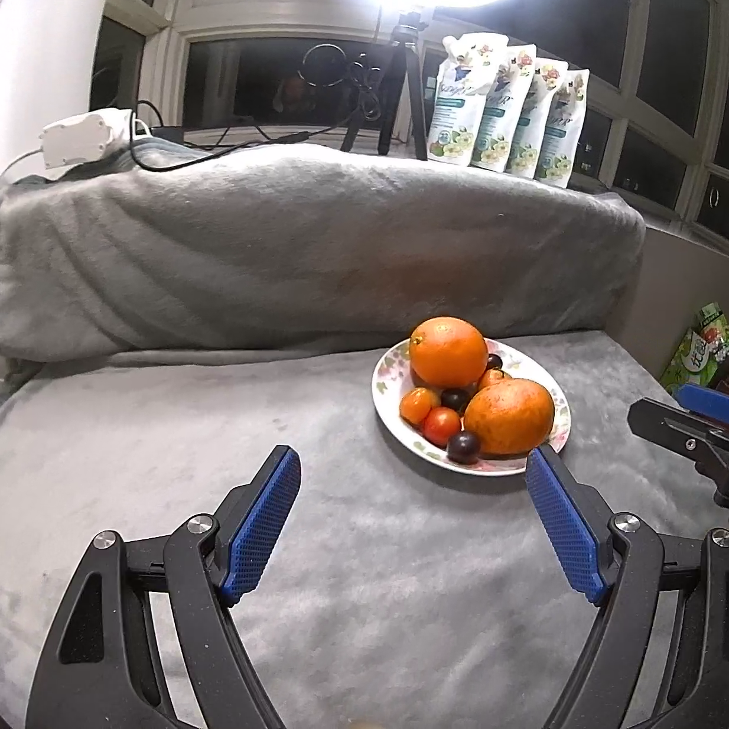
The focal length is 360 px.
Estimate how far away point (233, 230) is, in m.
0.263
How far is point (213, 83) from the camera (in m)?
0.701
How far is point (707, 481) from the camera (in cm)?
27.5
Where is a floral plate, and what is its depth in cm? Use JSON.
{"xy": [392, 373], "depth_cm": 32.9}
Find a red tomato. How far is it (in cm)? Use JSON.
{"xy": [442, 423], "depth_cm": 28.0}
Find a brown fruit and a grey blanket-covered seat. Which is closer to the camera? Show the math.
Brown fruit: at (510, 415), depth: about 24.8 cm
Grey blanket-covered seat: at (202, 311), depth: about 29.9 cm
Comparison: 24.8 < 29.9
Answer: brown fruit
